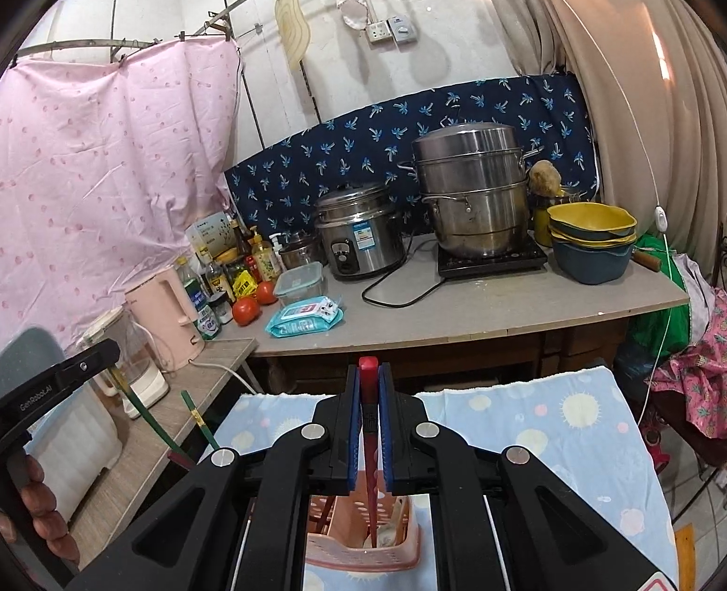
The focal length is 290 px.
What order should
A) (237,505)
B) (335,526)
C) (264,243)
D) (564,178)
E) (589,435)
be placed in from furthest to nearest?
(264,243) > (564,178) > (589,435) > (335,526) > (237,505)

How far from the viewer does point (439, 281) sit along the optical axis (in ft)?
2.43

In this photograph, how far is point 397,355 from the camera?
0.66m

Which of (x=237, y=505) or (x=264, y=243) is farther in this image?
(x=264, y=243)

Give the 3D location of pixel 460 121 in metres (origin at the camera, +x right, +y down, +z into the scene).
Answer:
(0.321, -0.588, 0.819)

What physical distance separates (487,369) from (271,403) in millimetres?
526

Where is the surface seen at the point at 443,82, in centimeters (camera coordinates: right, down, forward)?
(29.3, -80.3, 85.3)

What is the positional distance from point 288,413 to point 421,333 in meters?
0.29

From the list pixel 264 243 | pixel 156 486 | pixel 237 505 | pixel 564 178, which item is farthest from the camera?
pixel 264 243

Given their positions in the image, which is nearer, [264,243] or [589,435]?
[589,435]

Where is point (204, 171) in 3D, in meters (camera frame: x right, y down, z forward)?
(-0.636, -0.499, 0.967)

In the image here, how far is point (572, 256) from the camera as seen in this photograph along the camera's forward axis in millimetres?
520

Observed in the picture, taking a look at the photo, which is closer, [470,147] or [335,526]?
[335,526]

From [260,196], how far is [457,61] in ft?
3.21

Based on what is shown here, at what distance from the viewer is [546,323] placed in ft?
1.54

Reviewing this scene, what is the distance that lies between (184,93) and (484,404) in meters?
1.34

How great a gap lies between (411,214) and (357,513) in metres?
0.98

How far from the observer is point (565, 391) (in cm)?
34.9

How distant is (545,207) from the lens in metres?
0.69

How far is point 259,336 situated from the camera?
28.99 inches

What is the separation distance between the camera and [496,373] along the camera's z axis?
2.309ft

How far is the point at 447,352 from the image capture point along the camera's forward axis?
653 millimetres

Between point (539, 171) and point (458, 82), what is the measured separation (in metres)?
0.52
